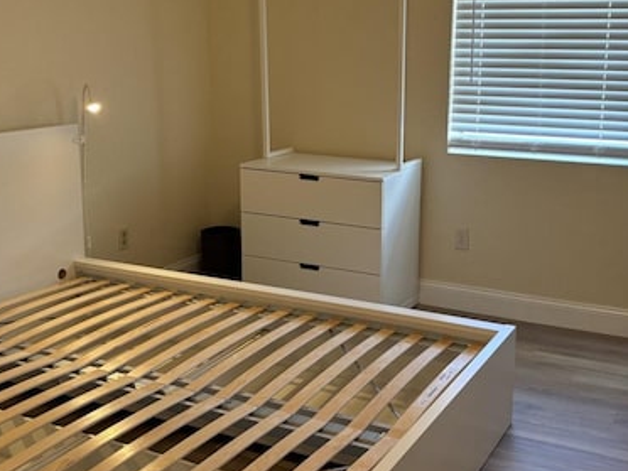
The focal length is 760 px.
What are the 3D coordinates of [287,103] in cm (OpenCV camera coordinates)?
(-13, -69, 399)

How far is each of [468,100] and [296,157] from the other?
3.00 feet

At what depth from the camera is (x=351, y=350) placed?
8.42ft

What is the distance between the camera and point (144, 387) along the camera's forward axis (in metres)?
2.27

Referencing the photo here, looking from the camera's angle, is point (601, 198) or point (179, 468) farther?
point (601, 198)

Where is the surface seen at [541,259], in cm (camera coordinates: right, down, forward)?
(106, 11, 349)

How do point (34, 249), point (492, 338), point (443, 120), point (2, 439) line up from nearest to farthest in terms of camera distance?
point (2, 439) → point (492, 338) → point (34, 249) → point (443, 120)

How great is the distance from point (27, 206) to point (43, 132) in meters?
0.30

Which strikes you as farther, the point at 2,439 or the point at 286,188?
the point at 286,188

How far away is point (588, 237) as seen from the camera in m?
3.35

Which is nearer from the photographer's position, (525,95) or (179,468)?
(179,468)

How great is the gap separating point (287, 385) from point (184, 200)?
201 cm

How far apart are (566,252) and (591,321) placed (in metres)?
0.34

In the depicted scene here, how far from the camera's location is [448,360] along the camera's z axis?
270 centimetres

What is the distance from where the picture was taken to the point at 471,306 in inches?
145

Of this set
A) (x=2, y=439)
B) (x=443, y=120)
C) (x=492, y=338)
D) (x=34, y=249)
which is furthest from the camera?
(x=443, y=120)

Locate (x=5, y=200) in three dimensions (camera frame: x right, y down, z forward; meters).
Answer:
(-1.13, -0.13, 2.91)

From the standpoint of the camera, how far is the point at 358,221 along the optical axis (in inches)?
133

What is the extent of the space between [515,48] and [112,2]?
186cm

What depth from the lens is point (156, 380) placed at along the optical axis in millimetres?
2331

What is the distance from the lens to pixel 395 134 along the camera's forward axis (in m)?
3.71

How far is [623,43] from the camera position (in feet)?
10.3

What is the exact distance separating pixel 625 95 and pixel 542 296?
100 centimetres
